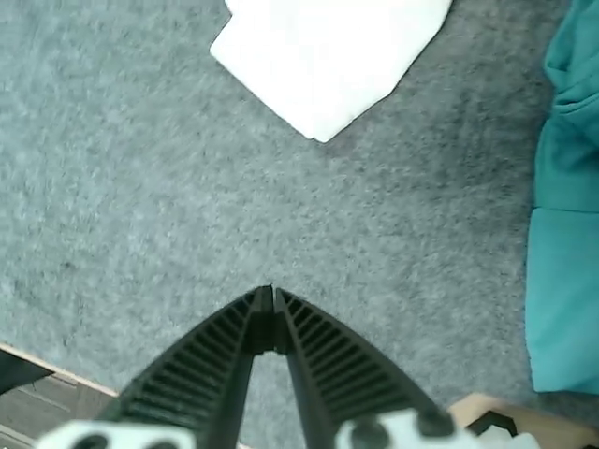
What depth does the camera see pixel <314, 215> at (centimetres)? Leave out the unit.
25

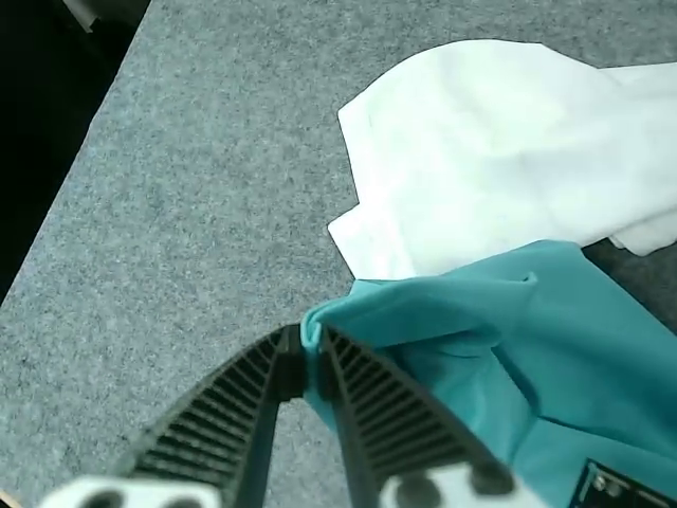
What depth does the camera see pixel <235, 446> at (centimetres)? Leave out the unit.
9

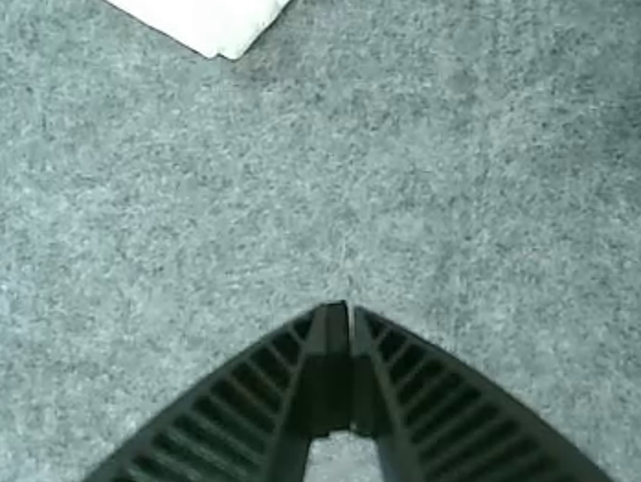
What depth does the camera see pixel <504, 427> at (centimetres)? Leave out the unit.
10

